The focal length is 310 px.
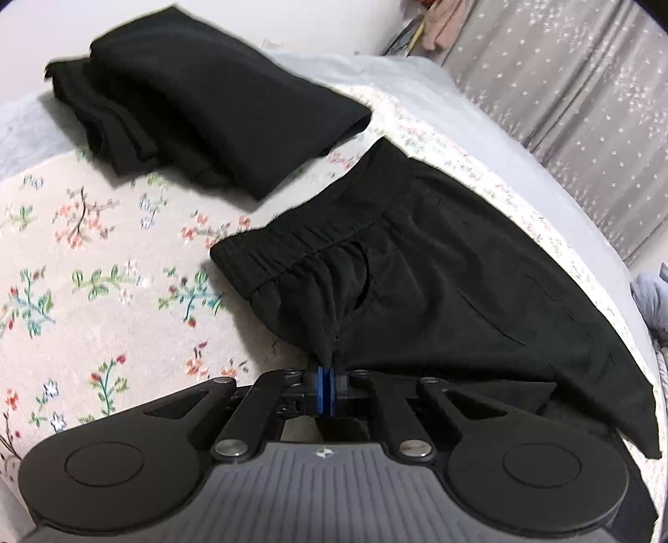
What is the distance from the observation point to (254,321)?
0.598 feet

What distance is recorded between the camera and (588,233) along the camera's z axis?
2.595 ft

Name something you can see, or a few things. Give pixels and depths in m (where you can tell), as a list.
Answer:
- folded black garment [208,100]: 0.219 m
- star-patterned curtain [585,104]
- floral cloth [96,267]: 0.160 m

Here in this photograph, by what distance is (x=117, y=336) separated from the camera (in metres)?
0.145

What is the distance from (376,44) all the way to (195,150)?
85.43 inches

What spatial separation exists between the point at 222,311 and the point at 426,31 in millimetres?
2361

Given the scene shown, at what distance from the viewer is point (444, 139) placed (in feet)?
1.763

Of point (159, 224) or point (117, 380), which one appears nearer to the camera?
point (117, 380)

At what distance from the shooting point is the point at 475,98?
1752 millimetres

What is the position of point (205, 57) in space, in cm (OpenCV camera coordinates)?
(-11.3, -21.7, 22.6)

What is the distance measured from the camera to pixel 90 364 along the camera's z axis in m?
0.129

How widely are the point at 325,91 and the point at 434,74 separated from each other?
41.12 inches

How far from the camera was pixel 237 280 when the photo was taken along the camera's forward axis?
0.177 meters

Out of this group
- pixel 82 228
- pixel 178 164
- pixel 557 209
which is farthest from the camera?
pixel 557 209

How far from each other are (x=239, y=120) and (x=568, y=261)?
1.965 ft

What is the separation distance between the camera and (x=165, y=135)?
0.728 ft

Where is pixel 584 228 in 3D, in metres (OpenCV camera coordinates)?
(0.896, -0.193, 0.786)

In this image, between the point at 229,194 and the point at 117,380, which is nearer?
the point at 117,380
